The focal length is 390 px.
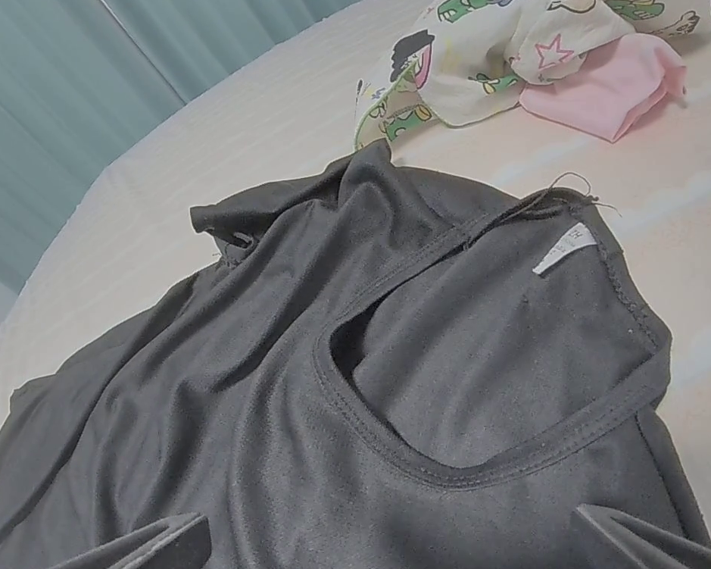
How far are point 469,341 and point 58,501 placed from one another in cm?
35.1

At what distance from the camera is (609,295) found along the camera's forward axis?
17.0cm

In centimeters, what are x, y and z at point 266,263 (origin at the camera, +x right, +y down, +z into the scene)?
(-6.8, -1.6, 29.5)

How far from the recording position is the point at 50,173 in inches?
62.15

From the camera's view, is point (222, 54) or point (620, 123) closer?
point (620, 123)

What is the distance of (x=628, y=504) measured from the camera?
0.11 metres

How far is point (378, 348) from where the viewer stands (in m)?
0.21

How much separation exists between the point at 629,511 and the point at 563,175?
20.1 centimetres

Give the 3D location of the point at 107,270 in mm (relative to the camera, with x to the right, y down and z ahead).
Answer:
(-402, -30, 583)

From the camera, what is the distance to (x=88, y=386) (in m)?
0.35

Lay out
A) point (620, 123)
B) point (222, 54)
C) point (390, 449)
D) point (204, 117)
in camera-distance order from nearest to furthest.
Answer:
1. point (390, 449)
2. point (620, 123)
3. point (204, 117)
4. point (222, 54)

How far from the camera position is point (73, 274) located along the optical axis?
2.337 feet

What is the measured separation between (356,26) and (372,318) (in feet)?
2.64

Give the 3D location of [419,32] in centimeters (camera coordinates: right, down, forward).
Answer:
(4.9, -20.4, 28.9)

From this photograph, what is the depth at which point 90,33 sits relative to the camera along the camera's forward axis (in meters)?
1.21

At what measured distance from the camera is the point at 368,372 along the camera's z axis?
0.20 metres

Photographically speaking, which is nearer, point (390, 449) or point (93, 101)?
point (390, 449)

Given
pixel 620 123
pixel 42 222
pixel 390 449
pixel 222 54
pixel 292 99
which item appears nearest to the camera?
pixel 390 449

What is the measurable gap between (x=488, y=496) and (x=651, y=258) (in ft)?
0.48

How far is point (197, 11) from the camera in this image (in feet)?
4.07

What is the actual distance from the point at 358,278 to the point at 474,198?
88mm

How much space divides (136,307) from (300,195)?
0.27 metres
